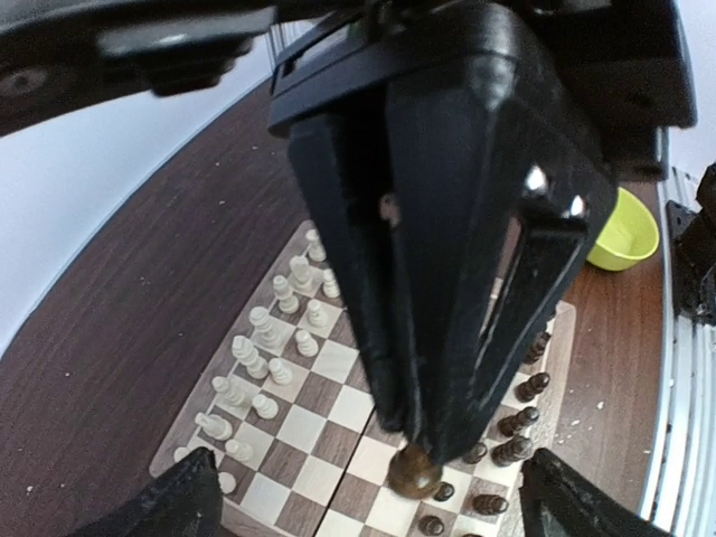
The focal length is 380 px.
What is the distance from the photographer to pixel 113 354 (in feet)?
1.086

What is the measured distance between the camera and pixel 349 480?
245 millimetres

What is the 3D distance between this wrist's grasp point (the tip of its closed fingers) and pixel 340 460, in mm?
180

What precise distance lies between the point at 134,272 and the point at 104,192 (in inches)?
6.74

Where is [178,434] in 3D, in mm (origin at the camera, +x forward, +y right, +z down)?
(264, -155, 127)

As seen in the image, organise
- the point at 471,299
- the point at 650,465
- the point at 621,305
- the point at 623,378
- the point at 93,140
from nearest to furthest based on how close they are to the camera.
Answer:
the point at 471,299
the point at 650,465
the point at 623,378
the point at 621,305
the point at 93,140

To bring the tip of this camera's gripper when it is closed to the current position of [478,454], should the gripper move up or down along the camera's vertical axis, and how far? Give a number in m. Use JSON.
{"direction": "down", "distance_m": 0.074}

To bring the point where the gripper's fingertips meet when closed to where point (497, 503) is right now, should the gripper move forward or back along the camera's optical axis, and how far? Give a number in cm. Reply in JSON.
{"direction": "forward", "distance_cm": 10.4}

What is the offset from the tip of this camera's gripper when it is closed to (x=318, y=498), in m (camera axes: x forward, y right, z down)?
(0.144, -0.037, 0.104)

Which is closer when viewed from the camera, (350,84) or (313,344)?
(350,84)

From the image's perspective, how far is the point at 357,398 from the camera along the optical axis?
0.280 m

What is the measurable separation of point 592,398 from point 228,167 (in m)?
0.516

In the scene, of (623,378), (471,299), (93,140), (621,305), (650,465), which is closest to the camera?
(471,299)

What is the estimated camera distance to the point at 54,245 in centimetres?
39.6

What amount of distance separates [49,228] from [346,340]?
0.437 meters

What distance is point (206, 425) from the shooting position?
0.766ft

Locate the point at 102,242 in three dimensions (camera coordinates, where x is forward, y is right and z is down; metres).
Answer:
(0.422, -0.359, -0.050)

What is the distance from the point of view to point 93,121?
1.285 ft

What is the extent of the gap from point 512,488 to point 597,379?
14.0 cm

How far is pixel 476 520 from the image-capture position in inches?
8.81

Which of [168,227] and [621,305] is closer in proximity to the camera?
[621,305]

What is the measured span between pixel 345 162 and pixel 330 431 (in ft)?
0.776

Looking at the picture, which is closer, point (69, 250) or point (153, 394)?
point (153, 394)

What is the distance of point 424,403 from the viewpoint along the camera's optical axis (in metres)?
0.075

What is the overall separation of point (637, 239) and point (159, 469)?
1.746 ft

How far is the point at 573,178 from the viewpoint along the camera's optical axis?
0.214 ft

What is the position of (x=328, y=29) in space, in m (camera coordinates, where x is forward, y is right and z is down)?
(0.076, -0.009, -0.059)
